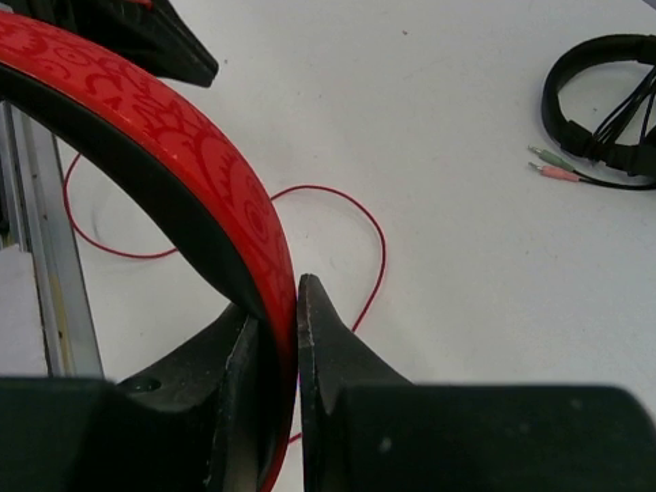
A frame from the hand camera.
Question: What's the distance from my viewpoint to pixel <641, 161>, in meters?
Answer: Looks like 0.470 m.

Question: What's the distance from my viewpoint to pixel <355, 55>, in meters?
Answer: Looks like 0.615 m.

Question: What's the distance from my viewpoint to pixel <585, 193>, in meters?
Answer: Looks like 0.500 m.

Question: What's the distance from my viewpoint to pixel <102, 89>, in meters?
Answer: Looks like 0.093 m.

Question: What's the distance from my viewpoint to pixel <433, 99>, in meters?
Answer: Looks like 0.571 m.

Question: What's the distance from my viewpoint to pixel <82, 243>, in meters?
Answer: Looks like 0.494 m.

